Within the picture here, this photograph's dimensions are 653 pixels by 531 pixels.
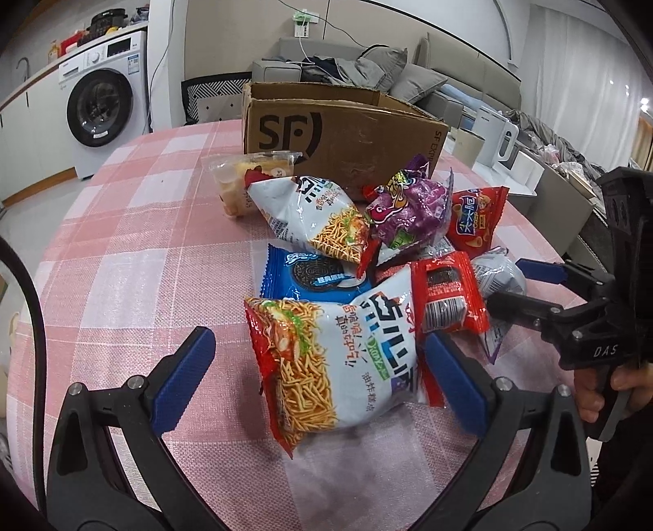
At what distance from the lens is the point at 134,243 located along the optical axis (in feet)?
0.812

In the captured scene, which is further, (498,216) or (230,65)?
(230,65)

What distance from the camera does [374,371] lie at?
0.137m

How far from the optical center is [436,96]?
183.3 cm

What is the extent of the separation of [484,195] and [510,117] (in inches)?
124.73

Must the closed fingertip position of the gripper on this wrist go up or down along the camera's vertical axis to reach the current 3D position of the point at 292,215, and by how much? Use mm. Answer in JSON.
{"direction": "up", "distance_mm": 72}

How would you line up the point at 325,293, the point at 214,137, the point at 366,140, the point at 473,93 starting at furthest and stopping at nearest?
the point at 473,93 → the point at 214,137 → the point at 366,140 → the point at 325,293

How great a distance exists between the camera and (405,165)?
12.76 inches

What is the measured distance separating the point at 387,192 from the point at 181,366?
0.272 metres

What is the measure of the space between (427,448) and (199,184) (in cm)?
42.4

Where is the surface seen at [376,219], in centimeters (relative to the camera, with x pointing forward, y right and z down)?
(27.8, 6.4, -4.0)

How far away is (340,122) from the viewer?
0.259m

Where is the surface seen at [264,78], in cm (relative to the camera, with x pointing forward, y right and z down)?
(130.2, -36.1, -113.4)

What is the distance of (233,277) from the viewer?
0.797 ft

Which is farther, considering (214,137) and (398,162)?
(214,137)

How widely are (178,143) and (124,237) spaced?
0.296 metres

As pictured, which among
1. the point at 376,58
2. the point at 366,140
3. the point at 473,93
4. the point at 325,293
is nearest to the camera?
the point at 325,293

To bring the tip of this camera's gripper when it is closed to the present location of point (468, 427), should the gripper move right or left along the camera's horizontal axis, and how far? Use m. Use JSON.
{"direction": "right", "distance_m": 0.053}

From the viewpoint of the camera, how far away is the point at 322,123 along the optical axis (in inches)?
10.03

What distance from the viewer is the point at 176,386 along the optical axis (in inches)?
2.84

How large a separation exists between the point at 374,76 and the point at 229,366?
224.8cm

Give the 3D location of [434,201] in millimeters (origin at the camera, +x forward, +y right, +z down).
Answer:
(232, 115, -54)

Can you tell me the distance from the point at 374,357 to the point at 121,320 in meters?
0.227

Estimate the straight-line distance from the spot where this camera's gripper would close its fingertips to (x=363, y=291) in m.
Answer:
0.092

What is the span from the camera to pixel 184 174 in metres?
0.357

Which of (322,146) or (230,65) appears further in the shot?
(230,65)

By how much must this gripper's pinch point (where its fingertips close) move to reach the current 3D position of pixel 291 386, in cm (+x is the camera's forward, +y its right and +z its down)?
(-0.5, -1.6, 3.9)
